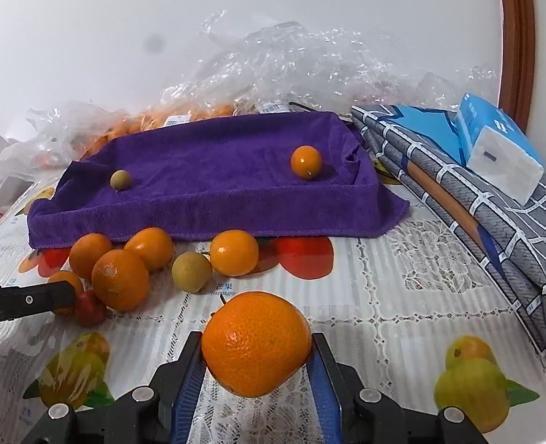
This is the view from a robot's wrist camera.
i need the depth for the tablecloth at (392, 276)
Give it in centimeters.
18.4
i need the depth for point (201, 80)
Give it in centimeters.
46.9
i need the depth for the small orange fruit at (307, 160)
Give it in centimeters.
27.1
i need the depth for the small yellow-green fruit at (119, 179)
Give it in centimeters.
30.2
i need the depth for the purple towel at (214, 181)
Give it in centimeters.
29.9
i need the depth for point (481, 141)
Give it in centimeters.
22.6
